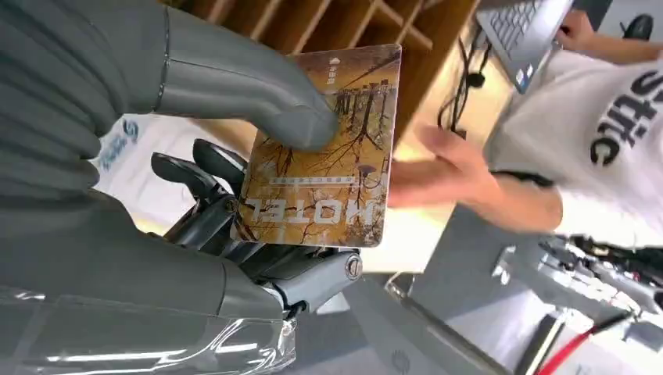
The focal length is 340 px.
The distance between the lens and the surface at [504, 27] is 0.48 m.
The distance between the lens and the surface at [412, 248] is 0.59 m.
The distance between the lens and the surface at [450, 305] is 2.94 m.
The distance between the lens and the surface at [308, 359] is 1.85 m.
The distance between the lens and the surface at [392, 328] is 1.43 m.
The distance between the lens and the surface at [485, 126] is 0.58 m.
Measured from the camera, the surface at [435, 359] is 1.30 m away.
